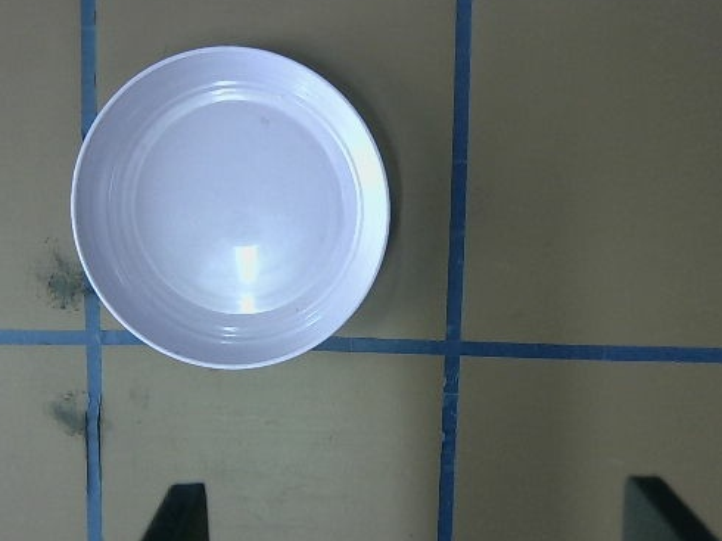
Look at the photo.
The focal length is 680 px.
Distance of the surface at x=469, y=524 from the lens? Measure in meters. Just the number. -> 0.467
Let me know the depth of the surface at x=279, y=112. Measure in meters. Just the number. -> 0.434
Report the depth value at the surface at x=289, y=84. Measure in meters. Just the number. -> 0.422
